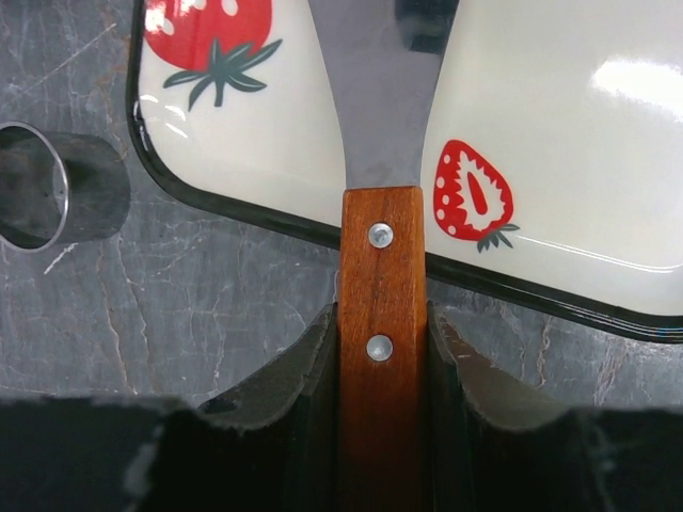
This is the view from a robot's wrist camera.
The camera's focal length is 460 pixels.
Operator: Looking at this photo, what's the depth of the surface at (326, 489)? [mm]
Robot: 88mm
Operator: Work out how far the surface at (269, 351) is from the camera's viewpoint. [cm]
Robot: 22.8cm
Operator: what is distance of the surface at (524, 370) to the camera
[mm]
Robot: 179mm
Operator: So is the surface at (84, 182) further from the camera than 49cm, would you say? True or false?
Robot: false
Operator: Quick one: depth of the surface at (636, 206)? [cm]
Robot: 15.1cm
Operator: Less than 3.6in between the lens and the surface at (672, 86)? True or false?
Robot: false
